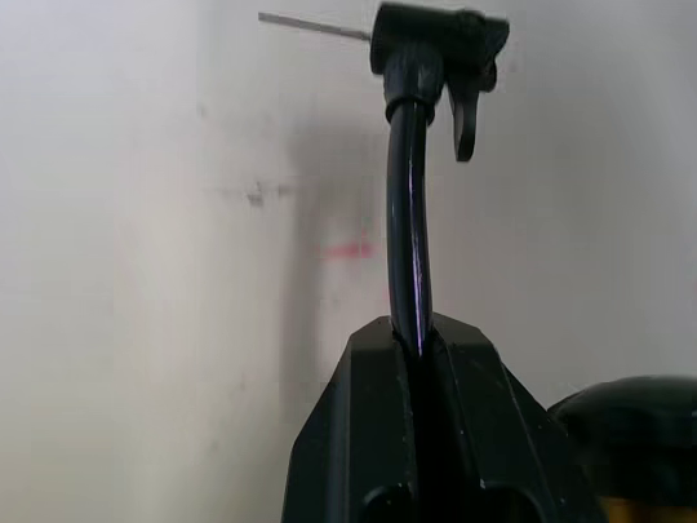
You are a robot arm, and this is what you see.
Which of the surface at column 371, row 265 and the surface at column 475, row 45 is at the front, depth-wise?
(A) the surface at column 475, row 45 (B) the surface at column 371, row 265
(A) the surface at column 475, row 45
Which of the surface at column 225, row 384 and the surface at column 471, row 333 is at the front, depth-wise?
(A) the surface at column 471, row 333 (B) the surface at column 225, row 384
(A) the surface at column 471, row 333
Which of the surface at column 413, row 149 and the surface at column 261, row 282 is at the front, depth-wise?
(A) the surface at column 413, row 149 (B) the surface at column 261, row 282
(A) the surface at column 413, row 149
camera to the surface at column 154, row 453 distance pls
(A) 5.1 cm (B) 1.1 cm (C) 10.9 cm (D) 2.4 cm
(C) 10.9 cm
